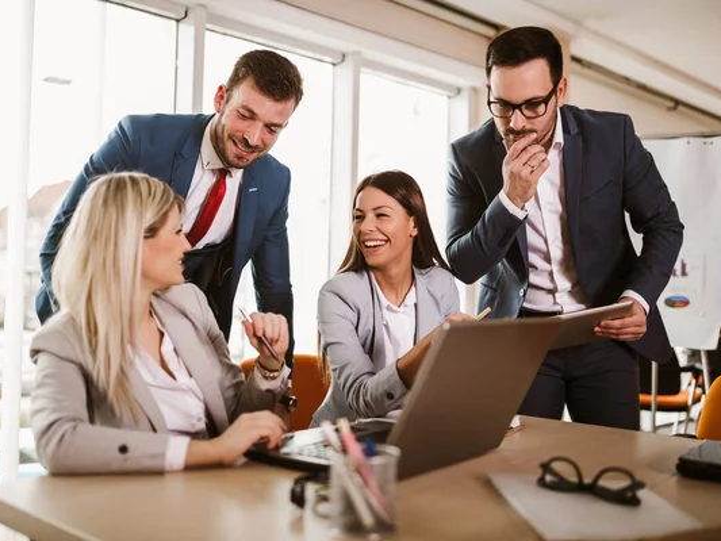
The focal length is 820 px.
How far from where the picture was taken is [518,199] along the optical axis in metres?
2.03

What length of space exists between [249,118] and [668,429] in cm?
645

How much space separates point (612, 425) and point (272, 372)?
37.5 inches

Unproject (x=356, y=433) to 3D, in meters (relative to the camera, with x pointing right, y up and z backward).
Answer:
(-0.01, -0.29, -1.47)

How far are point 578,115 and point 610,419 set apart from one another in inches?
32.9

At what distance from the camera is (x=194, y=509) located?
1.07m

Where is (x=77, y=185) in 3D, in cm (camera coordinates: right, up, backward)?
(-77, 23, -224)

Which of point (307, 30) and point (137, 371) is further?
point (307, 30)

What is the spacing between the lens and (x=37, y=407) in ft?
4.38

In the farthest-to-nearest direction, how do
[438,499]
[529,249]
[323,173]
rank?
[323,173], [529,249], [438,499]

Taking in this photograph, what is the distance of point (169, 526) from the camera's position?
0.99 meters

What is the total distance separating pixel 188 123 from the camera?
2.43 meters

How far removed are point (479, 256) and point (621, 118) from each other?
579 mm

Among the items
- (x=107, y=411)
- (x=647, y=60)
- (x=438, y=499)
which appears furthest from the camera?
(x=647, y=60)

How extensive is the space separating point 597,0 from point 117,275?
414 cm

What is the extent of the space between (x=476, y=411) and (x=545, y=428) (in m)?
0.52

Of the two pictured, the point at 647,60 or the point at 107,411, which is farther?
the point at 647,60

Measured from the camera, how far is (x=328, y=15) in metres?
4.02

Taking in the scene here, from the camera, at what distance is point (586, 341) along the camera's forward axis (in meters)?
1.86

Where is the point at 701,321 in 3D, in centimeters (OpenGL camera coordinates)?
(213, -32, -511)

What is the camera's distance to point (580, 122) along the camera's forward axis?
227 cm

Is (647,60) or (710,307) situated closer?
(710,307)

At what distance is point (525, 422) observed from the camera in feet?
5.90
